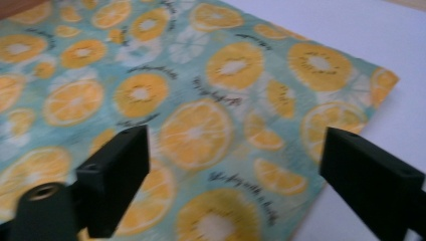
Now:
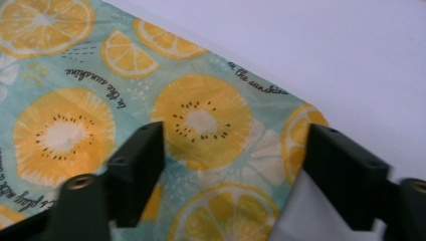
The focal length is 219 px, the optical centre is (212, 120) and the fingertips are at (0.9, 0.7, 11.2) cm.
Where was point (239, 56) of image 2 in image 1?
[334, 43]
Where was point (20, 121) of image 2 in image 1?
[211, 60]
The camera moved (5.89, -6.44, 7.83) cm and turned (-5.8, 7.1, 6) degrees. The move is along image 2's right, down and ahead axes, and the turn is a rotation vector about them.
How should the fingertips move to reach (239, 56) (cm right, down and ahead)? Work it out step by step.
Match in image 1: (334, 43)
Lens distortion: small
Without the rotation = (334, 43) rotated by (5.8, -7.1, -6) degrees = (295, 11)
Shift in x = 295 - 239 = 56 px
Pixels from centre = 295 - 212 = 83 px
Depth = (focal length * move right - pixels from centre * move ahead) / shift = (219 * 5.89 - 83 * 7.83) / 56 = (1289.91 - 649.89) / 56 = 640.02 / 56 = 11.4 cm
Right of the camera = (x - centre x) * depth / focal length = (239 - 212) * 11.4 / 219 = 1.4 cm
Down from the camera = (y - centre y) * depth / focal length = (56 - 120) * 11.4 / 219 = -3.3 cm
From the fingertips = (right, down, depth) - fingertips = (1.4, -3.3, 11.4) - (0.9, 0.7, 11.2) = (0.5, -4.0, 0.2) cm
Is that point where the fingertips would close? no
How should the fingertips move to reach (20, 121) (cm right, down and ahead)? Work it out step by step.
Match in image 1: (211, 60)
Lens distortion: small
Without the rotation = (211, 60) rotated by (5.8, -7.1, -6) degrees = (175, 37)
Shift in x = 175 - 20 = 155 px
Pixels from centre = 175 - 212 = -37 px
Depth = (focal length * move right - pixels from centre * move ahead) / shift = (219 * 5.89 - (-37) * 7.83) / 155 = (1289.91 - (-289.71)) / 155 = 1579.62 / 155 = 10.2 cm
Right of the camera = (x - centre x) * depth / focal length = (20 - 212) * 10.2 / 219 = -8.9 cm
Down from the camera = (y - centre y) * depth / focal length = (121 - 120) * 10.2 / 219 = 0.0 cm
From the fingertips = (right, down, depth) - fingertips = (-8.9, 0.0, 10.2) - (0.9, 0.7, 11.2) = (-9.8, -0.7, -1.0) cm
Is that point where the fingertips would close? no
